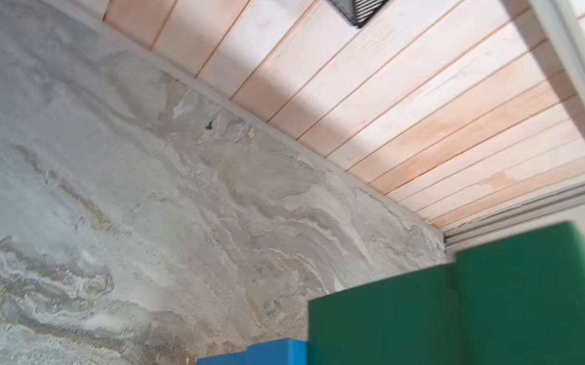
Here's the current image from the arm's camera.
Let me know the depth of the surface at <164, 33>.
Roughly 0.510 metres
Would you say the surface at <448, 328> sits under 0.07 metres away from the camera? Answer yes or no.
No
Say how far the surface at <47, 137> is from the surface at <553, 20>.
Roughly 0.590 metres
From the viewpoint of this shot, is the surface at <47, 137> under 0.5 metres away? Answer yes or no.
Yes
What's the distance from my viewpoint to the surface at <553, 20>?
Roughly 0.472 metres
Camera distance of the surface at <468, 282>?
Roughly 0.134 metres
how far is it the surface at <438, 176> to the surface at <34, 350>
Roughly 0.746 metres
Find which of the surface at <34, 350> and the surface at <438, 176> lies farther from the camera.
The surface at <438, 176>
